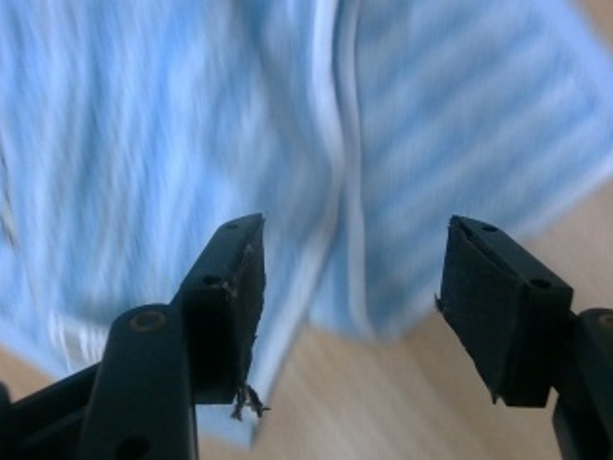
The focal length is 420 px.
I'd like the distance from the camera to the spot at pixel 249,179. Report lengths in inches. -> Roughly 6.6 inches.
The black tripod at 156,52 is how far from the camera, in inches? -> I'd need a view that shows the black tripod, and this one doesn't.
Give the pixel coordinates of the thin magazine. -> I can't spot any thin magazine.
Camera distance of the cloth at 146,144, in inches? -> Estimated at 6.7 inches.
